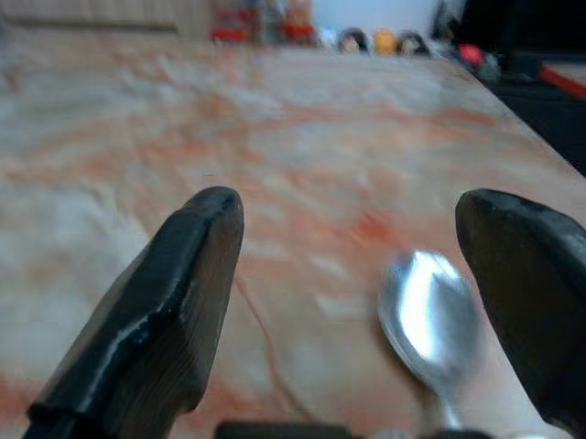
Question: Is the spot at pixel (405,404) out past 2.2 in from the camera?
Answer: yes

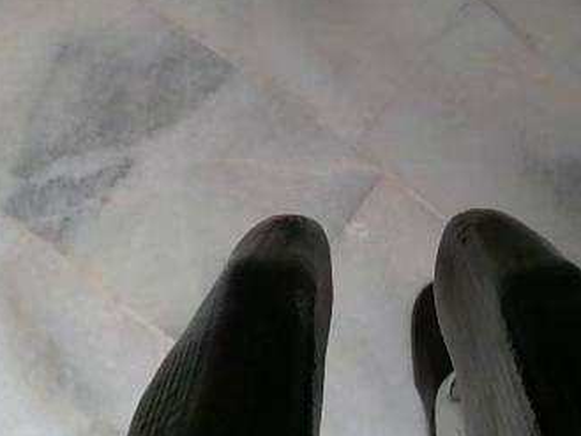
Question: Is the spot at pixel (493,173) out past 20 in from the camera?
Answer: yes

